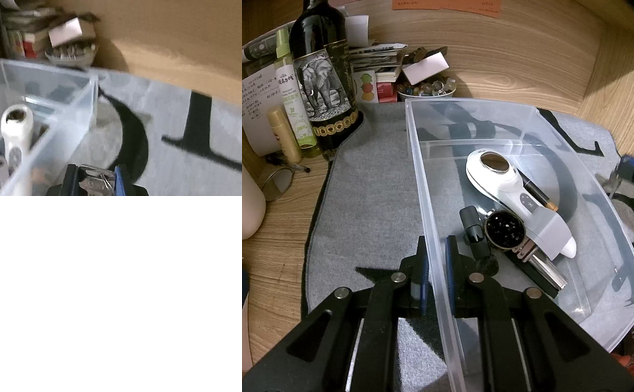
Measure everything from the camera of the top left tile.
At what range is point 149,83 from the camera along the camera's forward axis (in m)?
0.37

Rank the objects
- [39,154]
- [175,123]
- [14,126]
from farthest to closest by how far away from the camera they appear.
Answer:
[175,123], [14,126], [39,154]

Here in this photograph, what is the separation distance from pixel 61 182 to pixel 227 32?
1.227 ft

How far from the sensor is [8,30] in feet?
1.12

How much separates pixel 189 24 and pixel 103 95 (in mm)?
216

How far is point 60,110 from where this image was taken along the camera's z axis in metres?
0.28

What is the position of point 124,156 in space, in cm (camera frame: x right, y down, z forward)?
(0.5, 7.1, 23.2)

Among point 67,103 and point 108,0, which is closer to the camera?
point 67,103

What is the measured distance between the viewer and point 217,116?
30.6cm

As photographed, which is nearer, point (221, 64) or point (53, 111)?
point (53, 111)

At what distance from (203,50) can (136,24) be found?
5.62 inches

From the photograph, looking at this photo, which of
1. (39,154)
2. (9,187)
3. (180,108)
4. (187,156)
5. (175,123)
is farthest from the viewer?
(180,108)

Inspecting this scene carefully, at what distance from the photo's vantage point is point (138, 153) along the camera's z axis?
23.9 cm

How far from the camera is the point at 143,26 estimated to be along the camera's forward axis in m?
0.38

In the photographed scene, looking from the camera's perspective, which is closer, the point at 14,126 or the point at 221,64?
the point at 14,126

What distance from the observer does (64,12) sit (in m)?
0.41

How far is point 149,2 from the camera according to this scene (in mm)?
349

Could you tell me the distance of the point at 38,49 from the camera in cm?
37.0

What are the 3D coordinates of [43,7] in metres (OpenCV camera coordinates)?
(-0.168, -0.215, 0.394)

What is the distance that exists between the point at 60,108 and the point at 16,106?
0.07m

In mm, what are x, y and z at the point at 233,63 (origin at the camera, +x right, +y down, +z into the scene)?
(230, -76, 348)

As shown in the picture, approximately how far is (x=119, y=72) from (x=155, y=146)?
0.18 meters

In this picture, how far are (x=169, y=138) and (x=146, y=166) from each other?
0.06 m
